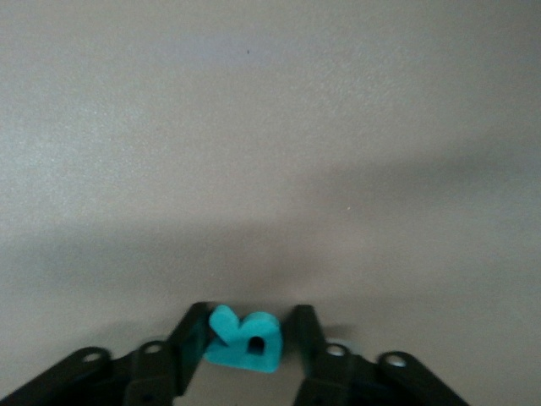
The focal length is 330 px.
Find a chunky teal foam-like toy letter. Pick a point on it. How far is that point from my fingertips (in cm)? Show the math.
Where the fingertips would meet: pixel (252, 330), depth ≈ 16.4 cm
Chunky teal foam-like toy letter: pixel (244, 341), depth ≈ 14.3 cm
Forward = object depth - fingertip depth = 14.3 - 16.4 = -2.1 cm
Right of the fingertips ≈ -0.2 cm
Down from the fingertips ≈ -0.3 cm
Distance = √(forward² + right² + down²) = √((-2.1)² + (-0.2)² + (-0.3)²) = 2.1 cm
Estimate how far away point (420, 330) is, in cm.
15.0
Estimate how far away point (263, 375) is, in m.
0.154
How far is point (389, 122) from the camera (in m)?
0.139
